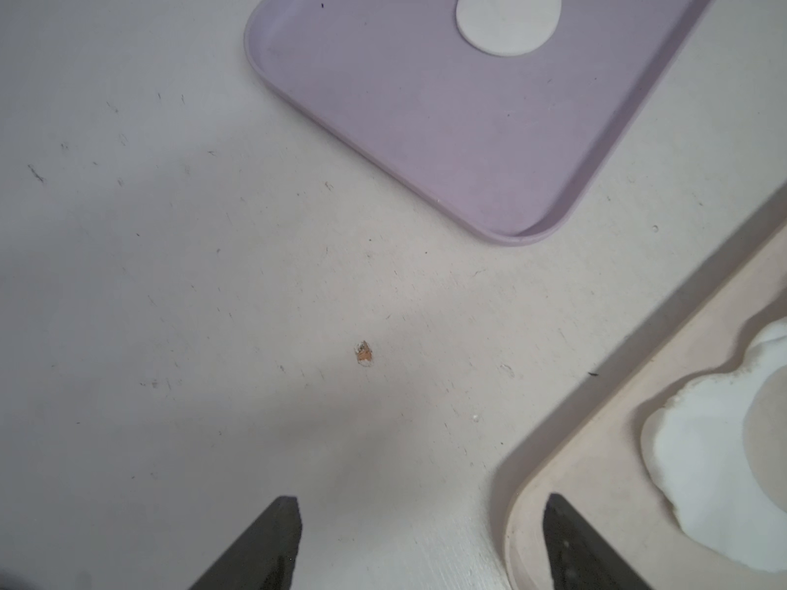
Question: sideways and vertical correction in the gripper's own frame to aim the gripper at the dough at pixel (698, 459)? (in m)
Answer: Right 0.145 m, then down 0.041 m

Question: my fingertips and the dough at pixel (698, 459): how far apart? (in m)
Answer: Roughly 0.157 m

